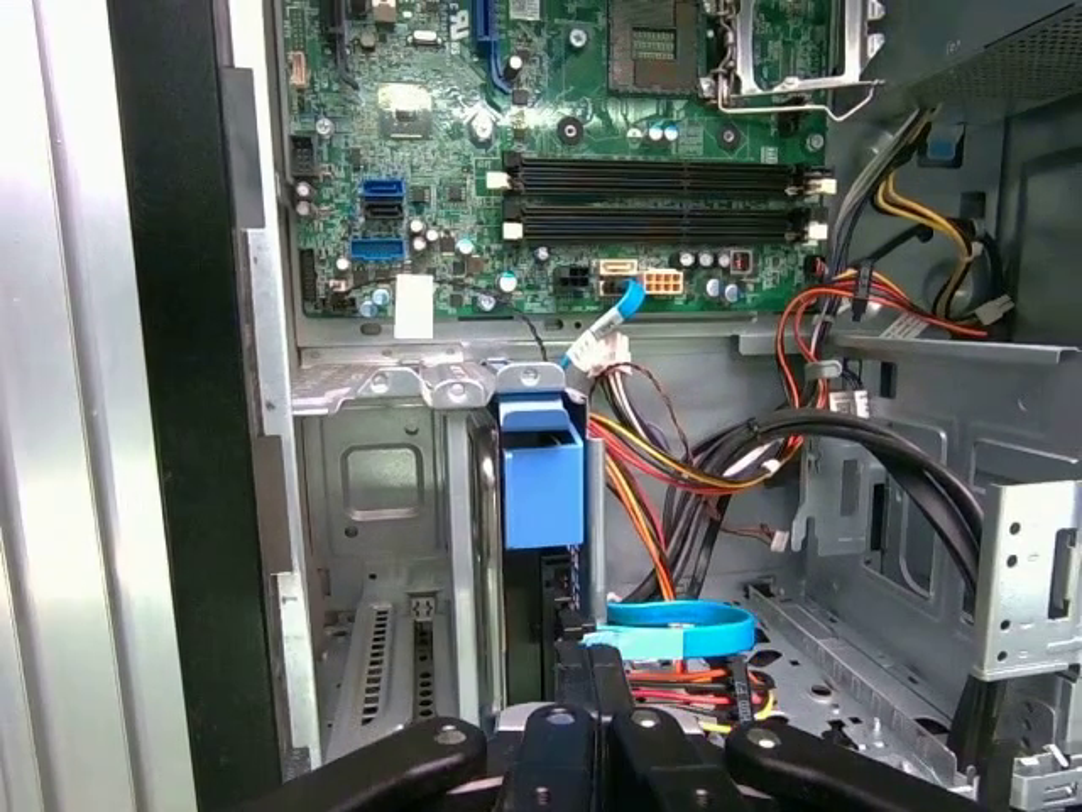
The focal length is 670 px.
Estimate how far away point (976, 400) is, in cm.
23.8
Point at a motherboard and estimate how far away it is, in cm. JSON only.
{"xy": [528, 153], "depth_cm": 29.2}
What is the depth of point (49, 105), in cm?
12.4
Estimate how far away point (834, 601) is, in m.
0.331
